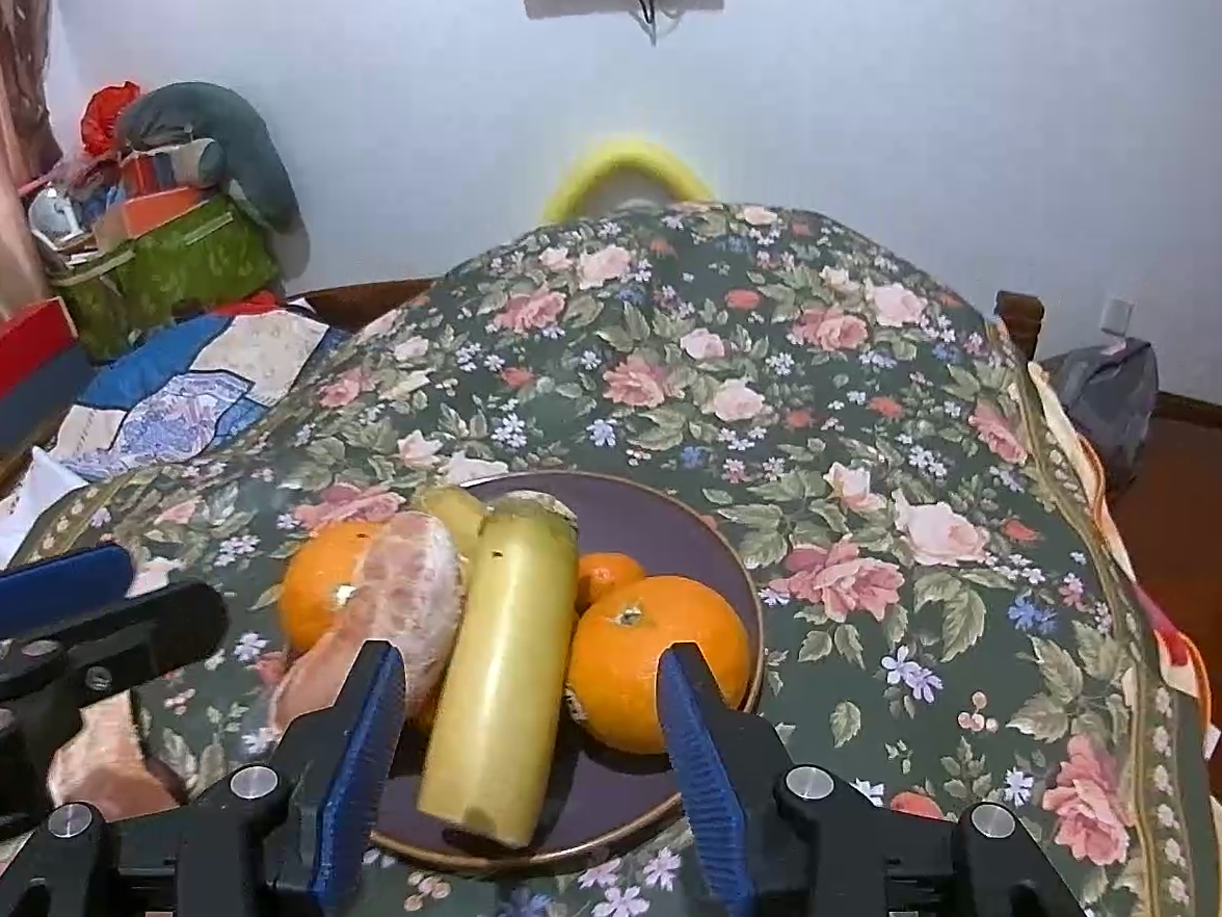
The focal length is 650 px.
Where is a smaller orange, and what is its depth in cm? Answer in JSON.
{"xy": [316, 586], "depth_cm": 23.0}
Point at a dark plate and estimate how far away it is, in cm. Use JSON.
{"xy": [605, 797], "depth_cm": 19.0}
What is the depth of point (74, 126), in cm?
143.2
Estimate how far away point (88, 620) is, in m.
0.11
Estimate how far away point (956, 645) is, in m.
0.22
